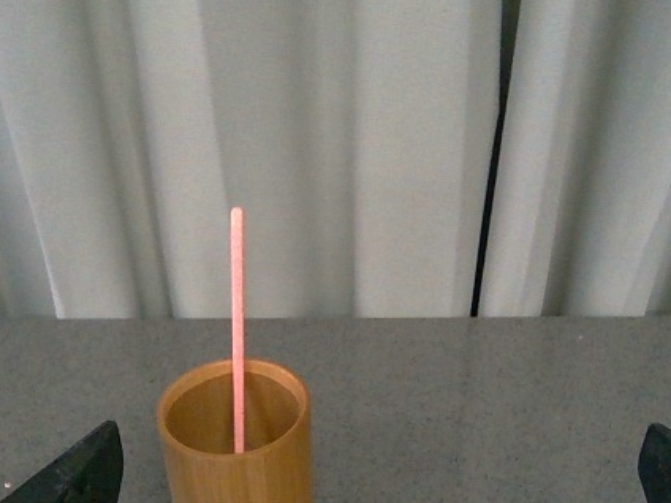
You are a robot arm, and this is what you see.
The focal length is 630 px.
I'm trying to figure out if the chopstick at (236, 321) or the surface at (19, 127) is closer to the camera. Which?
the chopstick at (236, 321)
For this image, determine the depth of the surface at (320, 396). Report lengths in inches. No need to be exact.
21 in
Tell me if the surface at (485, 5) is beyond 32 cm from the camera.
yes
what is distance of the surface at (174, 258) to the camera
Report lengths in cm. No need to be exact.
63 cm
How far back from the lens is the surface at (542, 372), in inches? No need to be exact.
22 in
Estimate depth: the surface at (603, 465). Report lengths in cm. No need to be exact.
46 cm
